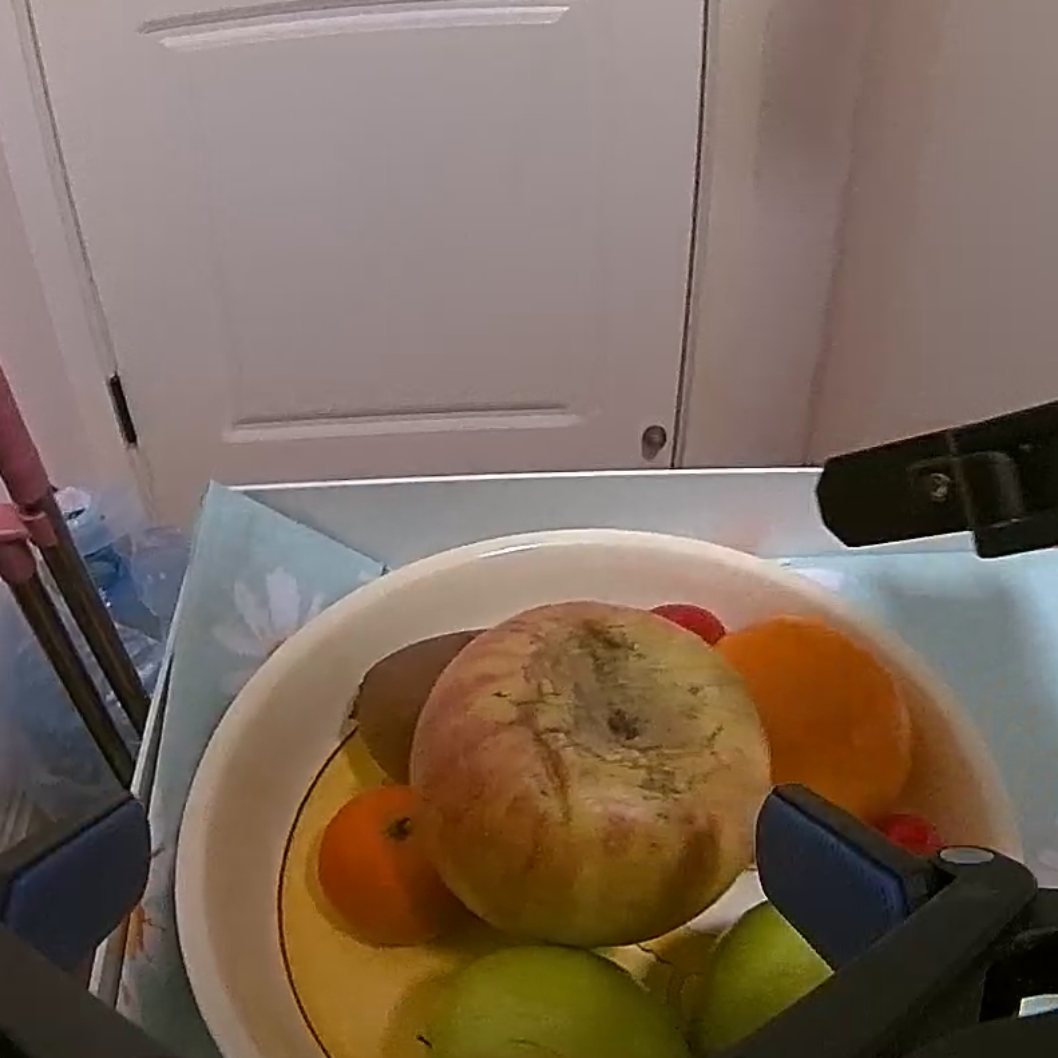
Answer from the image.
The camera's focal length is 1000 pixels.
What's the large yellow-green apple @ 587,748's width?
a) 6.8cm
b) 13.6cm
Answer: a
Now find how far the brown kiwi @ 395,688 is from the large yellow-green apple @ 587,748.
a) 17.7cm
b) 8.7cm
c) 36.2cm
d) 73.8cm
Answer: b
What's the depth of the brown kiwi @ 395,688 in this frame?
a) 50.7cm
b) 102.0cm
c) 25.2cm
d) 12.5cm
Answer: c
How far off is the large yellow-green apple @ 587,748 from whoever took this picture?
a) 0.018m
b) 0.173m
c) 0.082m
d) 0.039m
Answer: b
